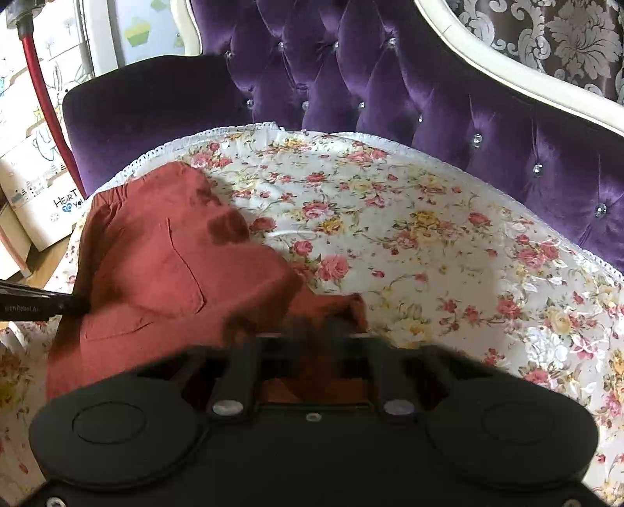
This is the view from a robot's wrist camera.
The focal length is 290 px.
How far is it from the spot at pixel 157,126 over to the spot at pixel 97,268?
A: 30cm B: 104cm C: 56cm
A
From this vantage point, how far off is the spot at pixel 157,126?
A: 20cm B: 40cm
B
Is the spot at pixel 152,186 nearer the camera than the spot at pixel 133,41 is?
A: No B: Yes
B
